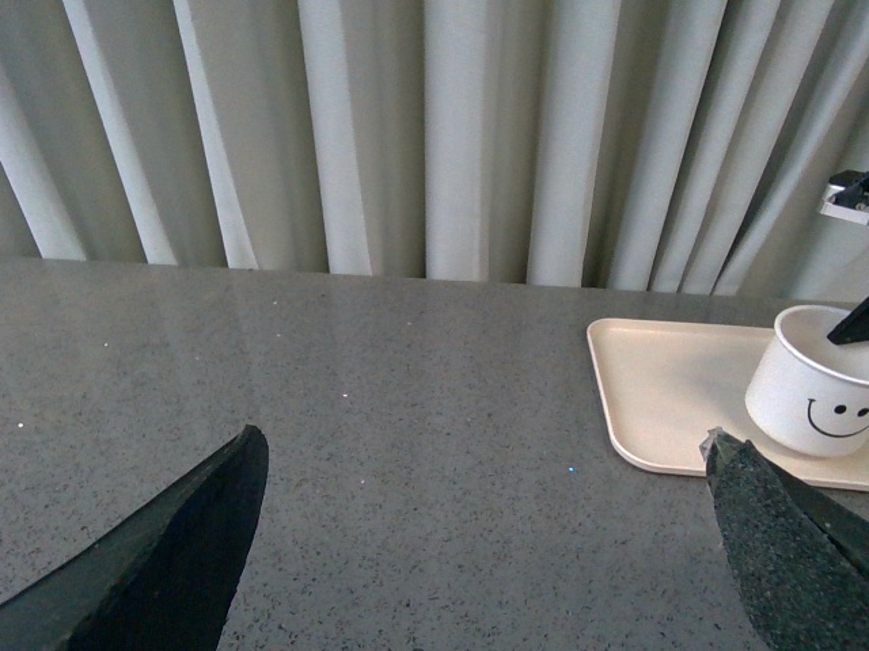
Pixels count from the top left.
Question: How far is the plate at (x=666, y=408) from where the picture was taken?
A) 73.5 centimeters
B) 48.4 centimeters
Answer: B) 48.4 centimeters

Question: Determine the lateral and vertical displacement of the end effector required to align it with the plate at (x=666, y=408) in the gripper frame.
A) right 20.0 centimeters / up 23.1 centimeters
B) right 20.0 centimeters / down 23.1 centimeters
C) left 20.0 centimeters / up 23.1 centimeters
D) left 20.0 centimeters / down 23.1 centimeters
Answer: B) right 20.0 centimeters / down 23.1 centimeters

